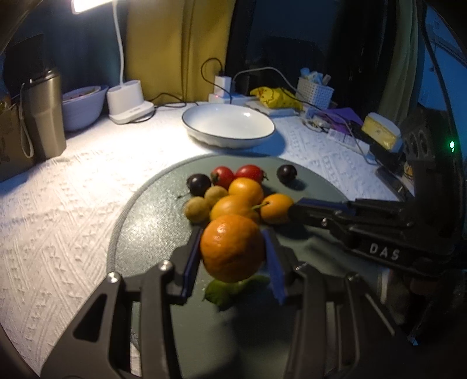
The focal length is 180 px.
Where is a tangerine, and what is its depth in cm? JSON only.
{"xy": [232, 248], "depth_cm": 9.2}
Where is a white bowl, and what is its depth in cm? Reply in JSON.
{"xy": [229, 125], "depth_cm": 35.0}
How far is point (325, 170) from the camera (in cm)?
29.0
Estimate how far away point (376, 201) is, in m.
0.133
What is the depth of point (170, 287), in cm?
6.8
